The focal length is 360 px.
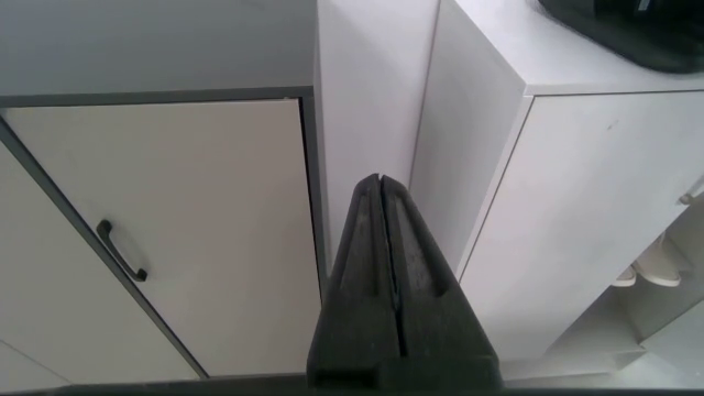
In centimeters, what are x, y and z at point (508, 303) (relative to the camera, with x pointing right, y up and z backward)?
(22.9, -14.4, -51.9)

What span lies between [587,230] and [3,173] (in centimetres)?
57.1

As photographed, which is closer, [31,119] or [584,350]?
[31,119]

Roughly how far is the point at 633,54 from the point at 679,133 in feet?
0.26

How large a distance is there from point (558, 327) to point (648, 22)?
1.540 ft

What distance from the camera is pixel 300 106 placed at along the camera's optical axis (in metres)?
0.28

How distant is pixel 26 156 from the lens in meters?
0.29

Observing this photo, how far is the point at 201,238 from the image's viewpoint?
373mm

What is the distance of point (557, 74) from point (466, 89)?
10.9 centimetres

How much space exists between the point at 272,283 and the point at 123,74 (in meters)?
0.27

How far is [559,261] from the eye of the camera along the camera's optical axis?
0.44 meters

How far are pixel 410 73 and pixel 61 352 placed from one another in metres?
0.69

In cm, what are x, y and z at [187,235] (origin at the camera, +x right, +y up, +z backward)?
(-17.0, -3.3, -36.9)

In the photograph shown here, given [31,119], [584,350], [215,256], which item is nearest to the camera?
[31,119]

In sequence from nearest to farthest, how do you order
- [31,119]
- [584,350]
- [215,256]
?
[31,119] → [215,256] → [584,350]

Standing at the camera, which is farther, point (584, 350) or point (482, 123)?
point (584, 350)

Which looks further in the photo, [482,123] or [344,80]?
[344,80]

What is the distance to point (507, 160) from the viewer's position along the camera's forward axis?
1.034 ft

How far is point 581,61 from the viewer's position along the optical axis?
30.0 centimetres

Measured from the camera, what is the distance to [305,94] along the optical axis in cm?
27.4

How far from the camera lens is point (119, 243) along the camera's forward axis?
37.6 centimetres

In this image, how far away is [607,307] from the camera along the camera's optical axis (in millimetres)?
769

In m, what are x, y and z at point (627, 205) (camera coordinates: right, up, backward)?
(0.286, -0.001, -0.367)
